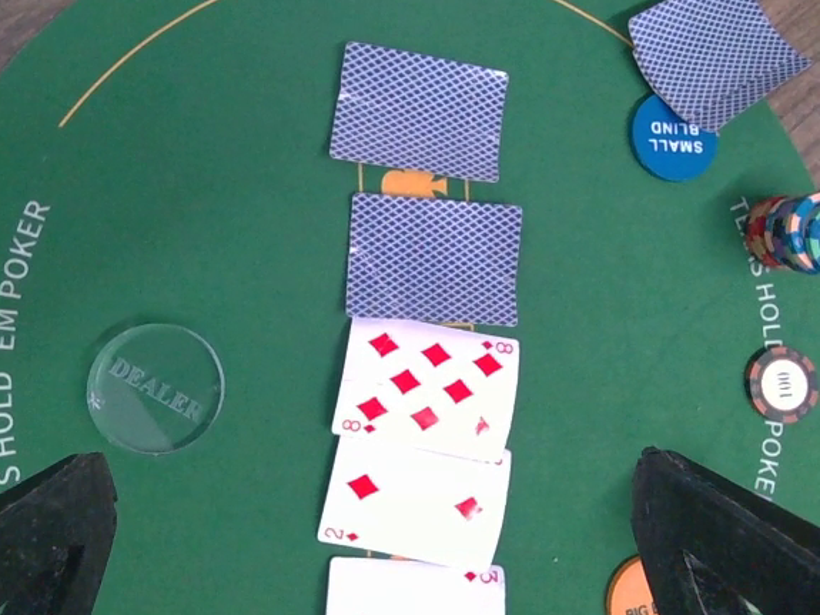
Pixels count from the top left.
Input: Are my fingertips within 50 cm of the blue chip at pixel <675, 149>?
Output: Yes.
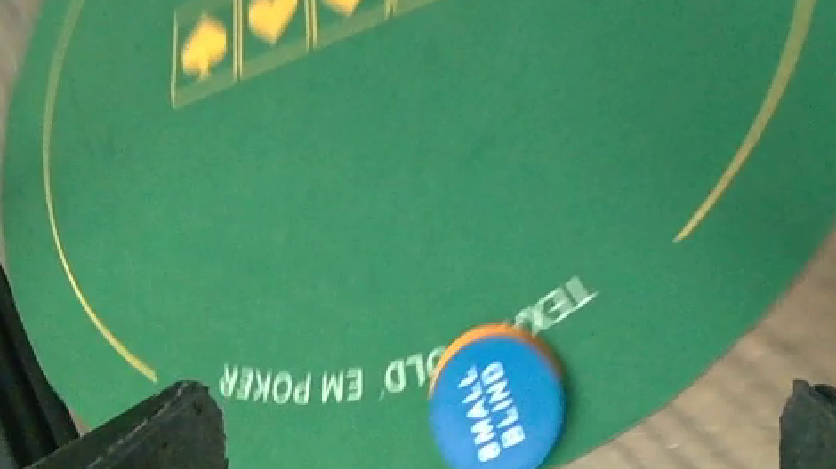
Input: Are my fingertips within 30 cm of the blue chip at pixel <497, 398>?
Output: Yes.
